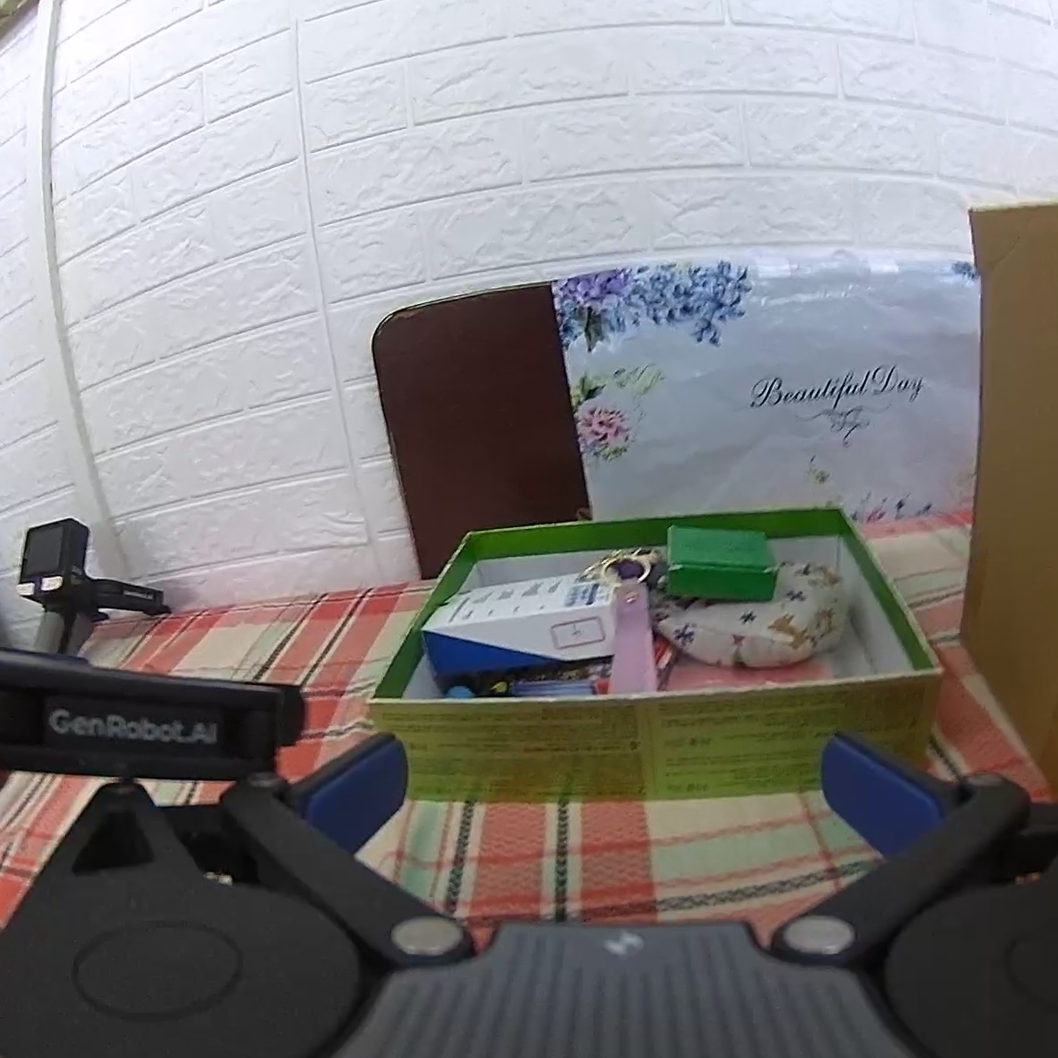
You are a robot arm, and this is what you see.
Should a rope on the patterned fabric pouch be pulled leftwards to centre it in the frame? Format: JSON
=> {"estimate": "yes"}
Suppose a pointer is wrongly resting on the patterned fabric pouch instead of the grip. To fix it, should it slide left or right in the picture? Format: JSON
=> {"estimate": "left"}
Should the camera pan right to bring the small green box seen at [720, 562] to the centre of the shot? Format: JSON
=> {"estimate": "yes"}
